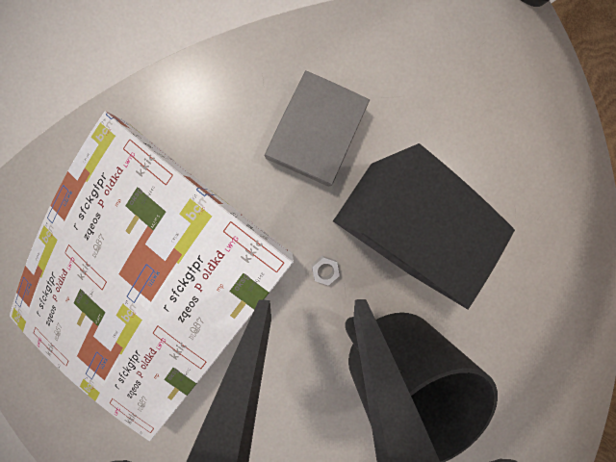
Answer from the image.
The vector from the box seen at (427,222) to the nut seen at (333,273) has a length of 4.0 in.
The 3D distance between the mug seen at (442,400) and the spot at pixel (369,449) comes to 4.5 in.
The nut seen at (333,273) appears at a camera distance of 9.3 in.
